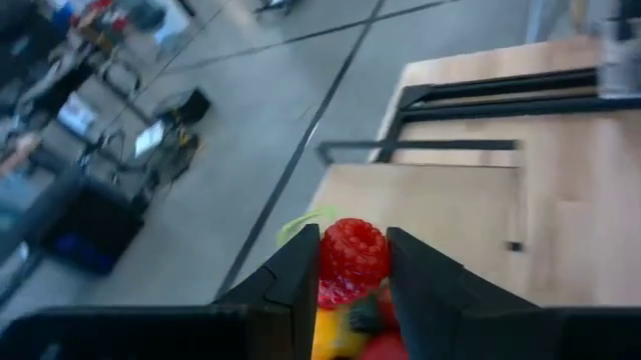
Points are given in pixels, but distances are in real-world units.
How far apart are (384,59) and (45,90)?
2.455 metres

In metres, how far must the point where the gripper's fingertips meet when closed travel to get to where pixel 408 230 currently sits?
0.200

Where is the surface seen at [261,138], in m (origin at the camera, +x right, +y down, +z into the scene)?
(-0.455, -0.331, 2.406)

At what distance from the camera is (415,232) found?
29.1 cm

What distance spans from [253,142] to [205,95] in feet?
3.786

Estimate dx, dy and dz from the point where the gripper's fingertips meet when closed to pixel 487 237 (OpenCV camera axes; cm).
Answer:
(12.2, 2.5, 15.0)

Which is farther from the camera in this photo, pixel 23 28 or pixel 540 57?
pixel 23 28

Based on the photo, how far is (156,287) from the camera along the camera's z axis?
74.76 inches

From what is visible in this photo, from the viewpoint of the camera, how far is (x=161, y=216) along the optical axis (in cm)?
236.0

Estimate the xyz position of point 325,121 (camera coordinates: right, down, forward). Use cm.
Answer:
(1.1, -41.4, 218.2)

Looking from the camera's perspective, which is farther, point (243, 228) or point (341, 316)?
point (243, 228)

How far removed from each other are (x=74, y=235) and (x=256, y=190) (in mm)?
1200

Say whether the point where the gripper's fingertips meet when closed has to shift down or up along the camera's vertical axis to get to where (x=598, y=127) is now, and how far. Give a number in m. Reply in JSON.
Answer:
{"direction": "up", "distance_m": 0.094}

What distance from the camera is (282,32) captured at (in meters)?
3.539

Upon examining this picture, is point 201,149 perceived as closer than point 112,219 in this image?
No

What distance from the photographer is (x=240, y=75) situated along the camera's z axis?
3.325 meters

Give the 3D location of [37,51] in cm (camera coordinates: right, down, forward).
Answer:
(-200.8, -92.7, 225.6)

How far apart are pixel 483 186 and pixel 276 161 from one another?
1.911 metres

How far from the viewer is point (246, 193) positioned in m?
2.075

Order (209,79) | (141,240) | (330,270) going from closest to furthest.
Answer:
(330,270) < (141,240) < (209,79)

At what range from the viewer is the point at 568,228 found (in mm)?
371

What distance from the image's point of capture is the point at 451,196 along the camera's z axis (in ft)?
0.973

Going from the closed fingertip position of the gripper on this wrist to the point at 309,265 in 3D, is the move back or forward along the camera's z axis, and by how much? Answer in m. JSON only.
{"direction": "back", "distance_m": 0.031}

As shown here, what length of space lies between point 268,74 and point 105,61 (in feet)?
4.564

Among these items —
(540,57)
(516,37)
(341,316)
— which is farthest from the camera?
(516,37)

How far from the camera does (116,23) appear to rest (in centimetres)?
432.2

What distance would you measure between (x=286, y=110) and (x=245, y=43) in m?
1.835
